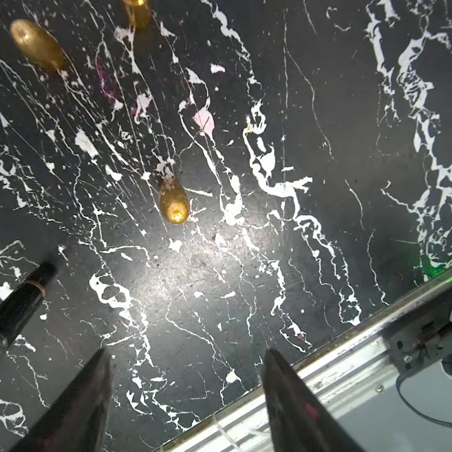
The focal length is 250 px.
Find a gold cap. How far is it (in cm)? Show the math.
Location: (39, 46)
Opposite edges: (26, 57), (48, 33)
Size in pixels = √((48 - 26)² + (57 - 33)²) = 33 px
Real size ≈ 1.9 cm
Depth = focal length · real size / size in pixels = 250 · 1.9 / 33 = 14.4 cm
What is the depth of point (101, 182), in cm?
19.9
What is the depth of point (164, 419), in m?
0.275
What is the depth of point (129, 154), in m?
0.196
